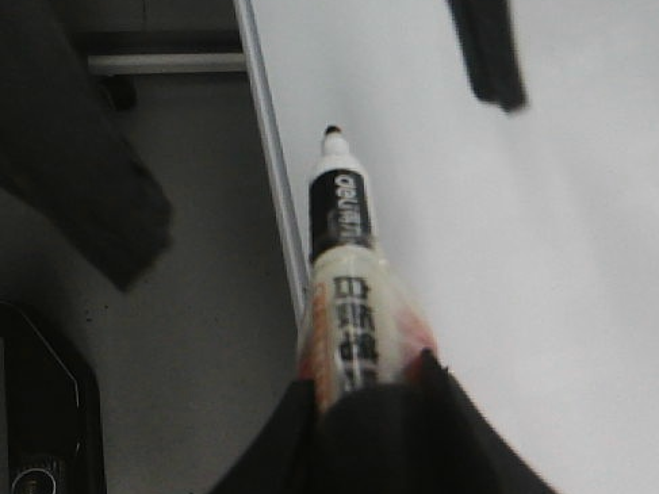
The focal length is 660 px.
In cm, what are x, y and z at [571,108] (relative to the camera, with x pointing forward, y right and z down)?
(34.4, 12.7, -7.2)

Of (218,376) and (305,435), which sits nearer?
(305,435)

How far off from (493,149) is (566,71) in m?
0.06

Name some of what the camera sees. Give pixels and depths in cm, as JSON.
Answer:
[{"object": "dark box", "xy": [30, 451], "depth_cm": 87.1}, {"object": "marker", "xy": [345, 247], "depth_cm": 14.0}]

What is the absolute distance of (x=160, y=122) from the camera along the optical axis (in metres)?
1.21

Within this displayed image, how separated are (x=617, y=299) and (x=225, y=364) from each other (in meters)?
0.84

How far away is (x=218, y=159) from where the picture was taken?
1.21m

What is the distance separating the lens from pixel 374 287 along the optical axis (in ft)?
0.42

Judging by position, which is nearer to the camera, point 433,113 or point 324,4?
point 433,113

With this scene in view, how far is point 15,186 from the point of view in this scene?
0.13 m

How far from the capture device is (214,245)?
1.15 m

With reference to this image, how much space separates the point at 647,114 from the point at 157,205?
10.48 inches

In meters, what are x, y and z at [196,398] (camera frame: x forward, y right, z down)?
(1.059, -0.207, 0.237)

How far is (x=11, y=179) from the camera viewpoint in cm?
12.7

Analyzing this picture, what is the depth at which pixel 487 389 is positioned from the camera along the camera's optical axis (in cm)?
35.6

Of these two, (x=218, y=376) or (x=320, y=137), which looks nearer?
(x=320, y=137)

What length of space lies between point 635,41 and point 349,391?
29.2 centimetres

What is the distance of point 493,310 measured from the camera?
1.182 feet
